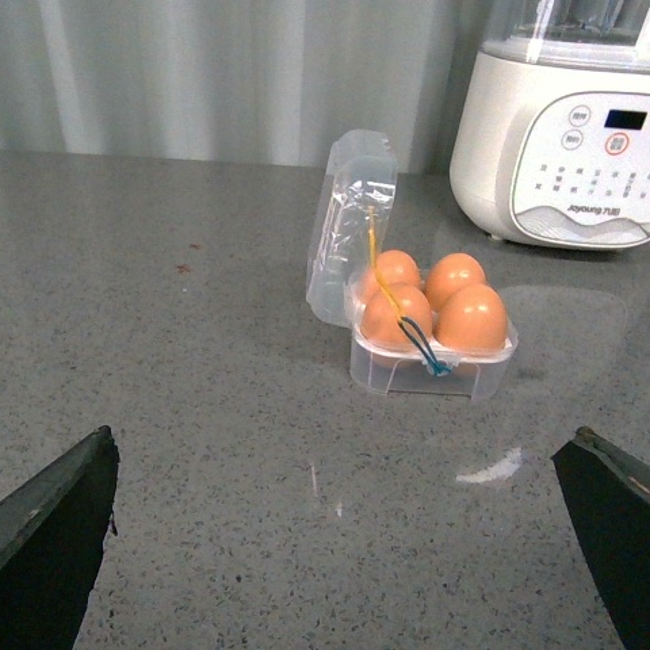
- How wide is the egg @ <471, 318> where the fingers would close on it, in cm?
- roughly 4cm
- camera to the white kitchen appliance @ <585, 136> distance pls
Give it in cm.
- roughly 45cm
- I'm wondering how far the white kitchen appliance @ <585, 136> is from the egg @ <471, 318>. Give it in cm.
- roughly 25cm
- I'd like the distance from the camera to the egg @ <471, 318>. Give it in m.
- roughly 0.31m
